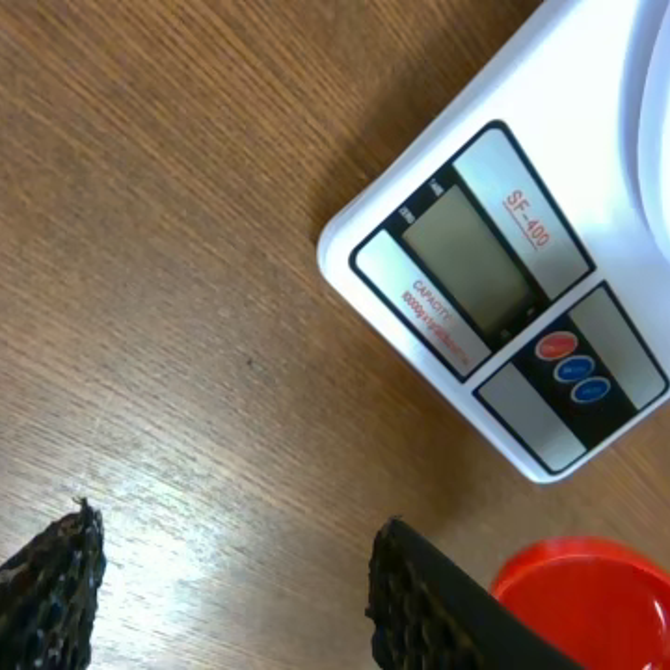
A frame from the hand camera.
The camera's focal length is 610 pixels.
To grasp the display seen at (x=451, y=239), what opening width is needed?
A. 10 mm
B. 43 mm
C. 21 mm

C.

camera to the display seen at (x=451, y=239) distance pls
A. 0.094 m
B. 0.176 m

B.

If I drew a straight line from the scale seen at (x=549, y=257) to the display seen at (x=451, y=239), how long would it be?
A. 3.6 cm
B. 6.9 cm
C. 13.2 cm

A.

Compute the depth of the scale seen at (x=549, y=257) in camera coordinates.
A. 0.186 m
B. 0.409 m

A.

